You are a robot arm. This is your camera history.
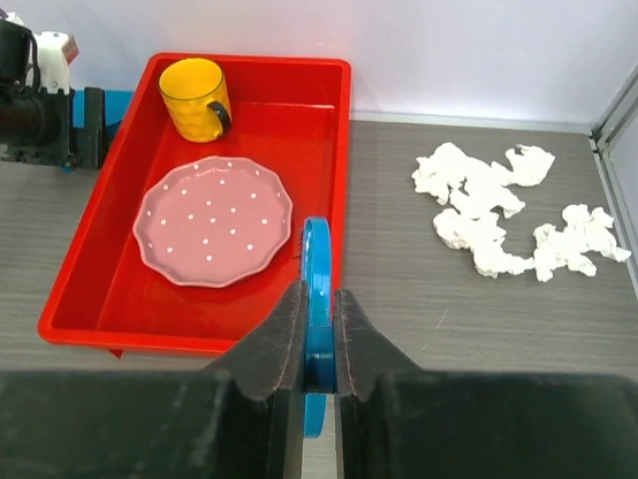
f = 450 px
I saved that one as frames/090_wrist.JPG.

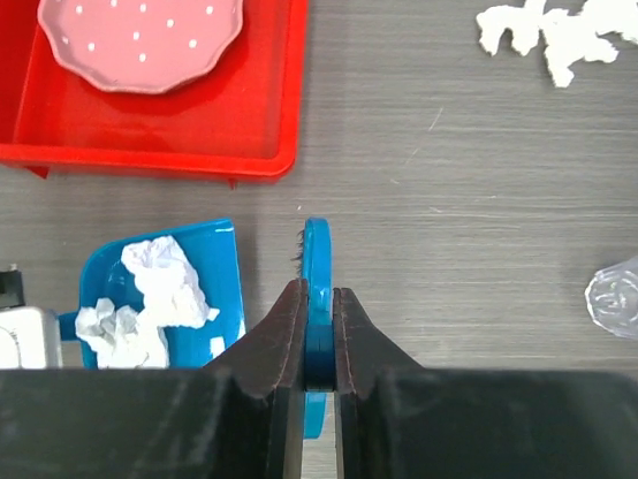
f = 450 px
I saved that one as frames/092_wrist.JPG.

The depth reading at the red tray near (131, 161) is 13.9 inches.
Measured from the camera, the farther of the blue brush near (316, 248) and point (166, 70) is point (166, 70).
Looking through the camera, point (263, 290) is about 16.3 inches away.
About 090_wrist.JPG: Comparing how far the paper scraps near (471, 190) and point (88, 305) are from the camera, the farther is the paper scraps near (471, 190).
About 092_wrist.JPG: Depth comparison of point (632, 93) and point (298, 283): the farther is point (632, 93).
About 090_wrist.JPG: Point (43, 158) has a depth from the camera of 21.7 inches.
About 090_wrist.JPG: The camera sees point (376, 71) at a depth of 25.8 inches.
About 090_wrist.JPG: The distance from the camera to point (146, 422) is 1.3 inches.
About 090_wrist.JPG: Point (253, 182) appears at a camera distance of 24.0 inches.
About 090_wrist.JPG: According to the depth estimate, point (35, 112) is 19.2 inches from the camera.
